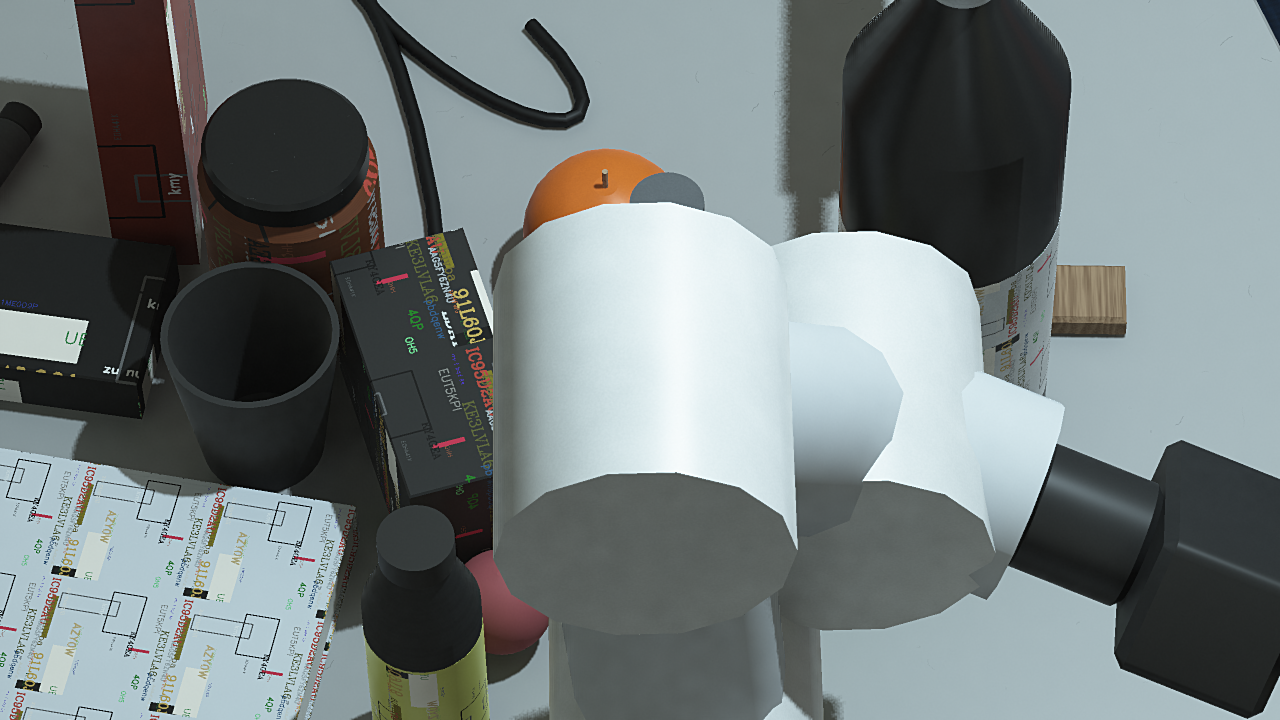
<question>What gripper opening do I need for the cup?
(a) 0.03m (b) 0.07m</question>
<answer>(b) 0.07m</answer>
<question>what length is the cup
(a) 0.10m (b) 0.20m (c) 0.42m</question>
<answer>(a) 0.10m</answer>
